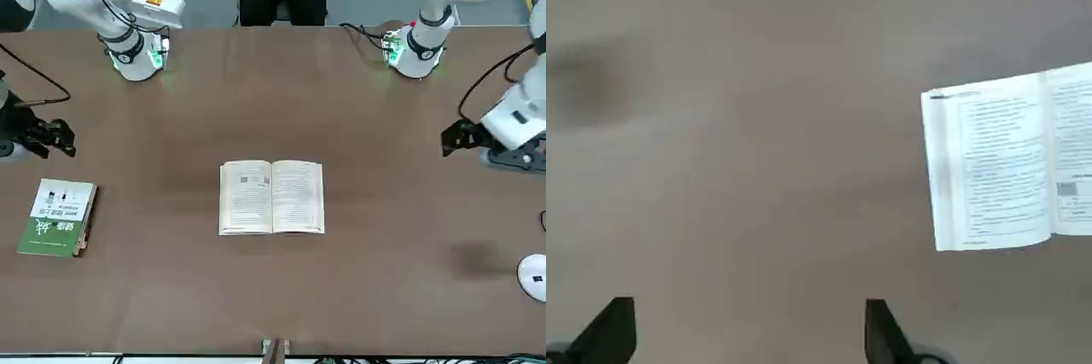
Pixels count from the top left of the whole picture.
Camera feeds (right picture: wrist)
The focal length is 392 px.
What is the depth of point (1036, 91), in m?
0.527
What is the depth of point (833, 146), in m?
0.564
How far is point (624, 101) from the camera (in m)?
0.551
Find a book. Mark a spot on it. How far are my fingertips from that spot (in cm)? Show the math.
Where the fingertips would meet: pixel (752, 304), depth ~ 15.6 cm
Book: pixel (1008, 161), depth ~ 53.4 cm
Forward = object depth - fingertip depth = 53.4 - 15.6 = 37.8 cm
Right of the fingertips ~ 33.2 cm
Down from the fingertips ~ -7.3 cm
Total distance = sqrt(forward**2 + right**2 + down**2) = sqrt(37.8**2 + 33.2**2 + (-7.3)**2) = 50.8 cm
